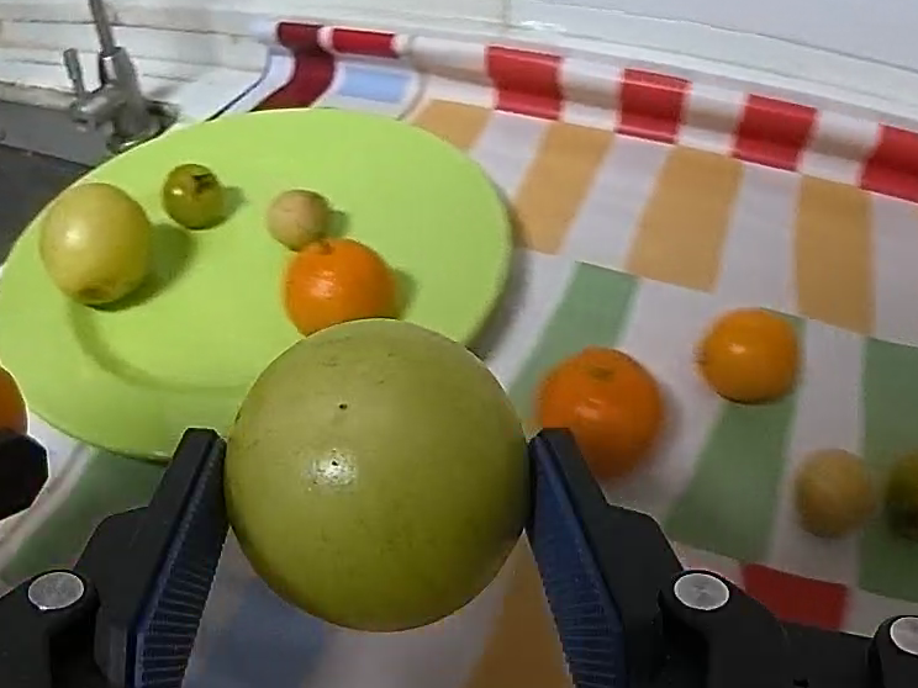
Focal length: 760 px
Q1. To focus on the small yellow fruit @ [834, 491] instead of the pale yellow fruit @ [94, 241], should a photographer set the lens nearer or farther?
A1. Nearer.

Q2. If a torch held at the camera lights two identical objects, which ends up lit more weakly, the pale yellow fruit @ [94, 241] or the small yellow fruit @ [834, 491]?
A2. The pale yellow fruit.

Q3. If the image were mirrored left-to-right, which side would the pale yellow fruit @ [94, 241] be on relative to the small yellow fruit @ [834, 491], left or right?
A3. Right.

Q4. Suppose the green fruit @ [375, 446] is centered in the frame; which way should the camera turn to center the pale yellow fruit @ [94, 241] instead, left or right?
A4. Left.

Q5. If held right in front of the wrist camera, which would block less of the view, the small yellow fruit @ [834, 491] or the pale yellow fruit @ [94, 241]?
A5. The small yellow fruit.

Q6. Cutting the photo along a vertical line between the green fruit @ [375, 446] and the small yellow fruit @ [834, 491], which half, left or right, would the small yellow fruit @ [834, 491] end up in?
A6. Right.

